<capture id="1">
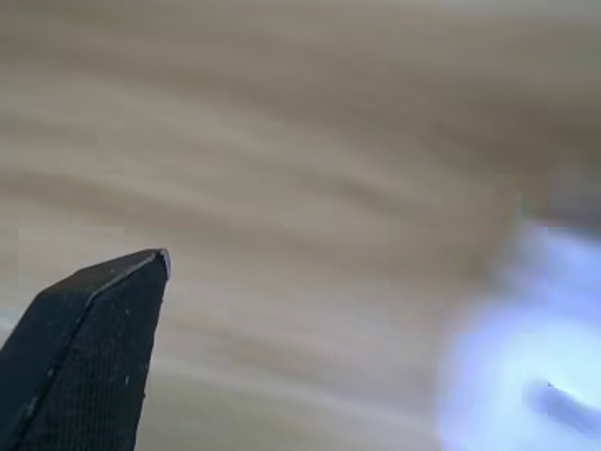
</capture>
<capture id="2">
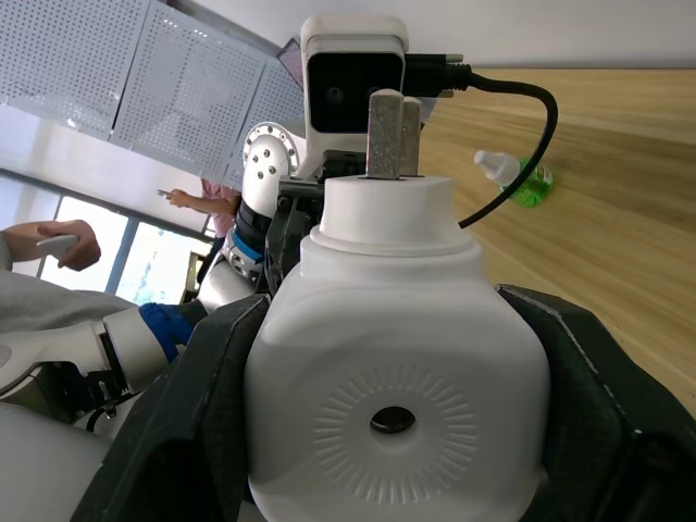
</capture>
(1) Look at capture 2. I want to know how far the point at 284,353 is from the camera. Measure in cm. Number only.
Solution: 7.3
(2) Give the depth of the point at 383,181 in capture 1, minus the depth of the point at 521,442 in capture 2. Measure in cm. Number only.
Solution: 14.7
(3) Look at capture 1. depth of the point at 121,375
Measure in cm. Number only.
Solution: 8.4
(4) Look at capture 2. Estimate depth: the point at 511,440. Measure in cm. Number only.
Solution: 7.6
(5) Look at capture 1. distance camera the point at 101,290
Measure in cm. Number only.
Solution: 8.0
